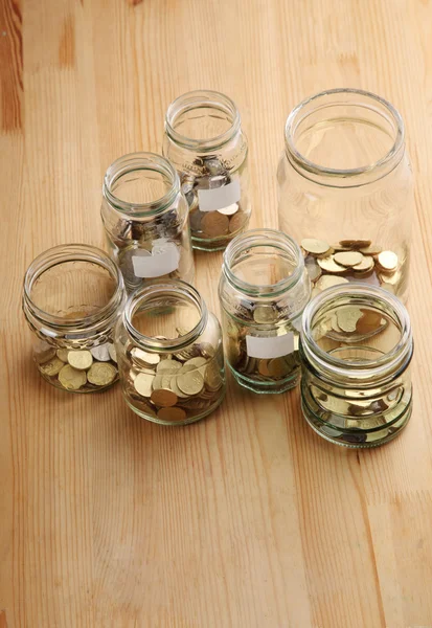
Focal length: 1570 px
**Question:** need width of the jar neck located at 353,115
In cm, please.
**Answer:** 8.7 cm.

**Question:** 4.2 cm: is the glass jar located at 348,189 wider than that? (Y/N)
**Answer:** Y.

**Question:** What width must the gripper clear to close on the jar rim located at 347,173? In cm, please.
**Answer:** 8.3 cm.

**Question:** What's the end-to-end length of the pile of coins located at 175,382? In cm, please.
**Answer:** 7.0 cm.

